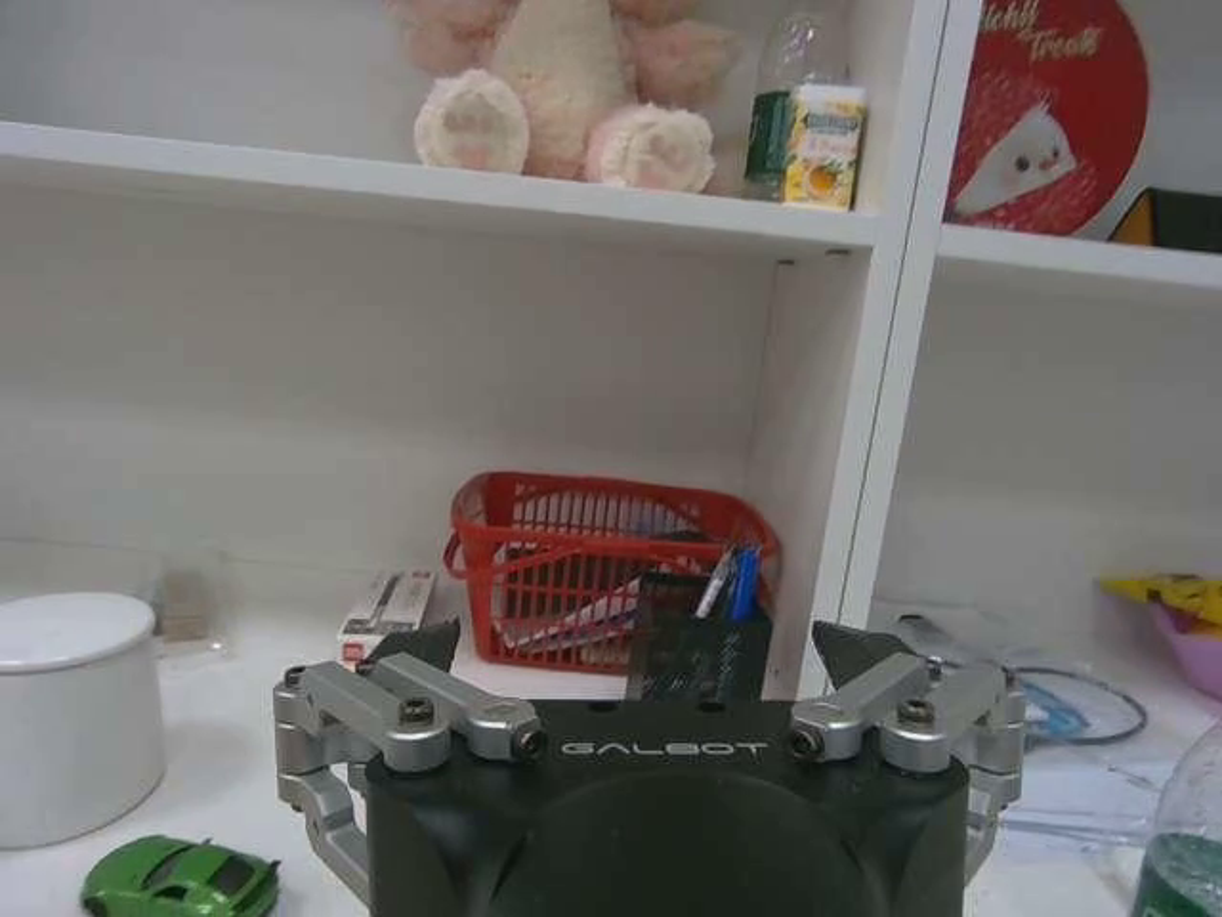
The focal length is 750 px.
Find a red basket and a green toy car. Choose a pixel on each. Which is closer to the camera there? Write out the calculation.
Red basket: at (606, 566), depth ≈ 54.5 cm
Green toy car: at (182, 875), depth ≈ 31.8 cm
Compare the depths: 31.8 < 54.5
Closer: green toy car
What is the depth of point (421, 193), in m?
0.43
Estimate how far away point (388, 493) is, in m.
0.71
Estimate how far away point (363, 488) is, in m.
0.71
